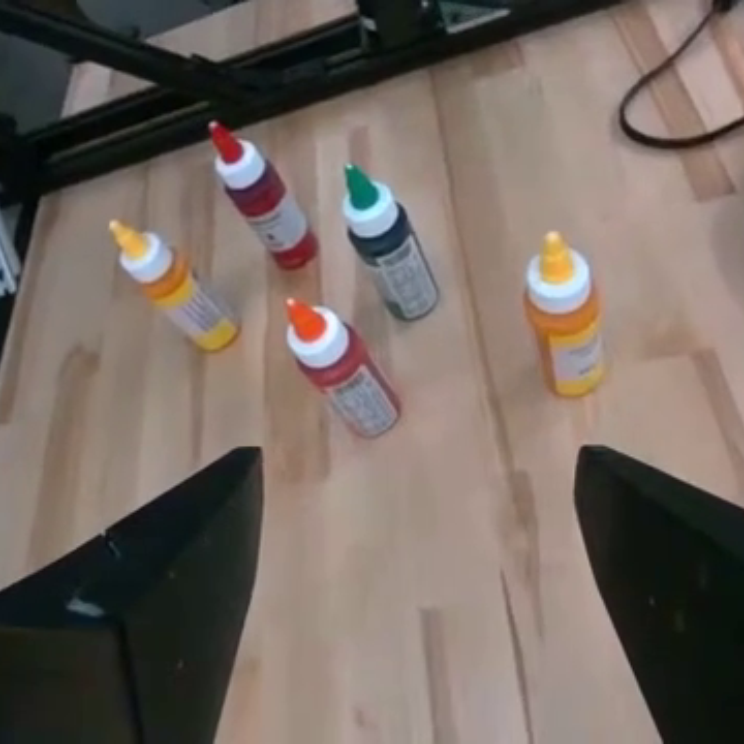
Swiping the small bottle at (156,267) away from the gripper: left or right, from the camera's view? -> Left
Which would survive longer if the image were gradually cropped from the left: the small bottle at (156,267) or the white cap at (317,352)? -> The white cap
